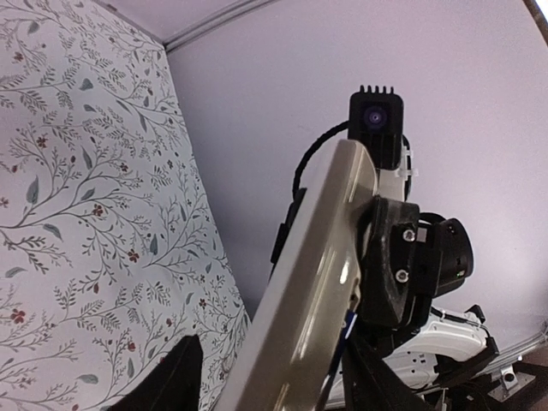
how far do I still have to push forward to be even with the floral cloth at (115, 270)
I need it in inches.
approx. 7.1 in
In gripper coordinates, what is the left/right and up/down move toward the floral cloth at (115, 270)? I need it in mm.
left by 186 mm and down by 116 mm
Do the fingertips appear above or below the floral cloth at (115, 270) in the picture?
below
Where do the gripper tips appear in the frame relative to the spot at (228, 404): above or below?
above
